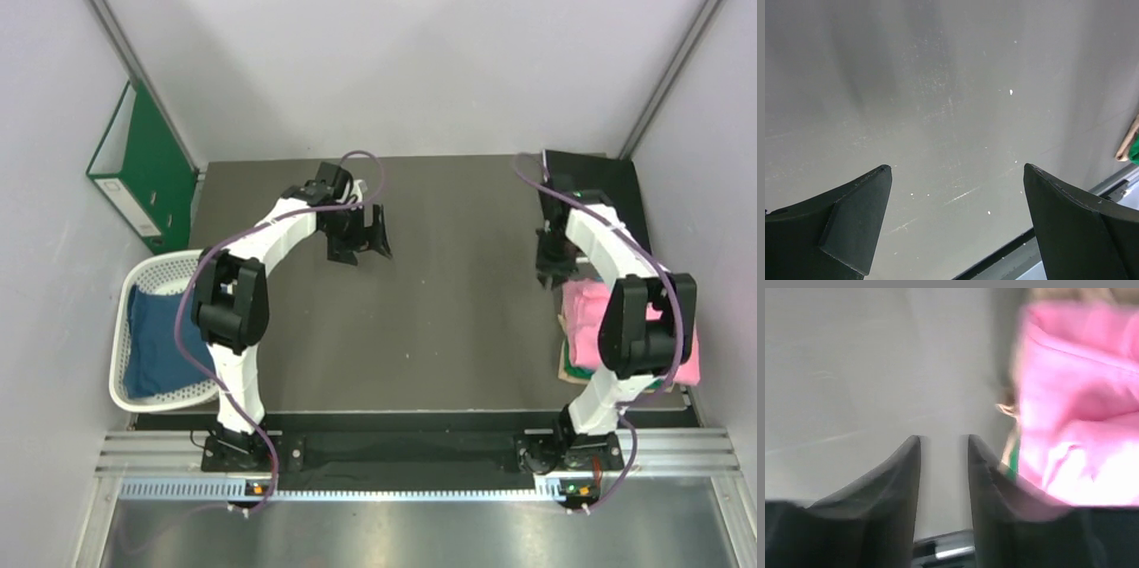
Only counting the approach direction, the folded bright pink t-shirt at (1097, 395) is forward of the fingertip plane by 0.031 meters.
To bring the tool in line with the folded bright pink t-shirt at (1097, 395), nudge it right.
